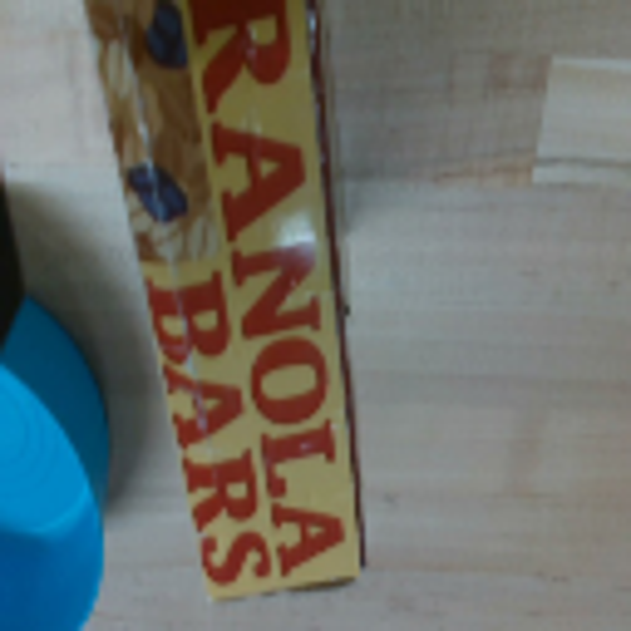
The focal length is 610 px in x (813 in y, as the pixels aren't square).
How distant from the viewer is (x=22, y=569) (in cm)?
26.7

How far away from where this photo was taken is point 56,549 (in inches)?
10.48

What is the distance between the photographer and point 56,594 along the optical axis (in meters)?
0.256

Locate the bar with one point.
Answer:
(248,283)

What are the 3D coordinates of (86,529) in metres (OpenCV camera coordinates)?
(-0.096, 0.067, 0.255)

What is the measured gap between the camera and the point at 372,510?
0.252 metres

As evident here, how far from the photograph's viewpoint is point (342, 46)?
0.192 m

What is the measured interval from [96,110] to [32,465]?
0.403ft

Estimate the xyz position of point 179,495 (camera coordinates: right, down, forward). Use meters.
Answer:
(-0.058, 0.058, 0.260)

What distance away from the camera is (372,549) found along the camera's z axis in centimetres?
26.0

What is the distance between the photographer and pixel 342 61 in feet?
0.635

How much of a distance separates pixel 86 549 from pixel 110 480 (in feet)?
0.073

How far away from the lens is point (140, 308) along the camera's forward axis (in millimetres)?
230

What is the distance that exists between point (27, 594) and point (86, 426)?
0.081 metres
